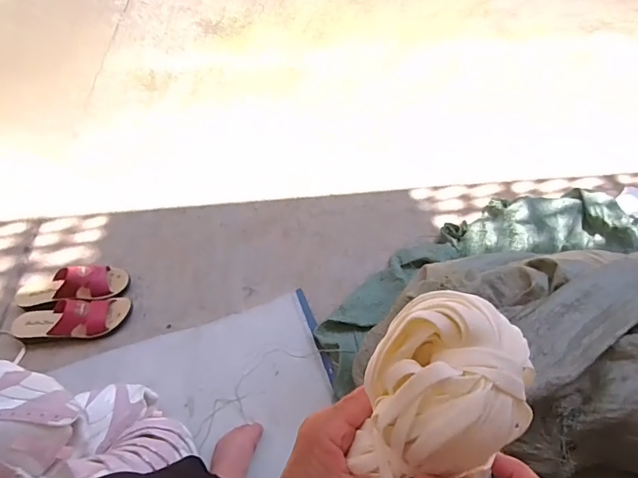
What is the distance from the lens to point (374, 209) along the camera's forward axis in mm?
1196

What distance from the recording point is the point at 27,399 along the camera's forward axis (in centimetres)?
63.4

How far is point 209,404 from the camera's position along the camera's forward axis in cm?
86.7

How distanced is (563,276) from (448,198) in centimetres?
49.6

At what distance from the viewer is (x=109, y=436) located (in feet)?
2.406

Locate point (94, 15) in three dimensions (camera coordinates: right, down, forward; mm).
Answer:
(-972, -974, 1982)

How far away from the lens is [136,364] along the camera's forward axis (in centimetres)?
88.5

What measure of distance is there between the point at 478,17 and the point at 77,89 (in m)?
1.660

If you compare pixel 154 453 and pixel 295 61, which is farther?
pixel 295 61

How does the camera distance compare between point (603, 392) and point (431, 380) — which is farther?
point (603, 392)

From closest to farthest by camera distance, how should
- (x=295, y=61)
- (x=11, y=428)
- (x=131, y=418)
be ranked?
(x=11, y=428) < (x=131, y=418) < (x=295, y=61)

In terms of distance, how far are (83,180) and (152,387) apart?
3.357 feet

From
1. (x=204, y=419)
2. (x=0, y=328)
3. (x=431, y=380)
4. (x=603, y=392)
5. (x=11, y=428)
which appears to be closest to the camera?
(x=431, y=380)

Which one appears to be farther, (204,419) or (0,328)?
(0,328)

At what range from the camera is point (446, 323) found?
203mm

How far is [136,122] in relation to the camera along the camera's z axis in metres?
1.609

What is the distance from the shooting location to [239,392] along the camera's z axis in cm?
88.4

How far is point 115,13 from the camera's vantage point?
200.7 centimetres

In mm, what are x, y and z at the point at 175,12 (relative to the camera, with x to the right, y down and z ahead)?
(-649, -1028, 2050)

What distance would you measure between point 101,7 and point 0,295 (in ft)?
5.077

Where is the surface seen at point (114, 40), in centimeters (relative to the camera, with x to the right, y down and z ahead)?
(-82.1, -79.8, 182.7)

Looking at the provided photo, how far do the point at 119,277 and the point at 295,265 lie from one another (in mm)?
404

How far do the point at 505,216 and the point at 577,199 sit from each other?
0.217 meters
